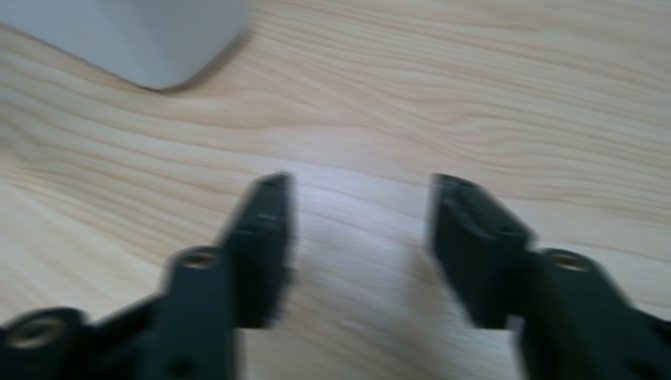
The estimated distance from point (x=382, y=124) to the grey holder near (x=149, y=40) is 0.098 meters.
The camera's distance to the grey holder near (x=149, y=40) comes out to 0.133 meters.
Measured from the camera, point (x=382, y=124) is 0.145 meters away.
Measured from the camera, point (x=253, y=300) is 0.077 meters away.
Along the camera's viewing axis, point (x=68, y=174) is 0.137 meters out.
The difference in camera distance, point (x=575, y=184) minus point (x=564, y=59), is -0.033 meters.
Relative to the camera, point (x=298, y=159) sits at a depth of 0.137 meters.
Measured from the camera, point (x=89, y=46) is 0.150 meters away.
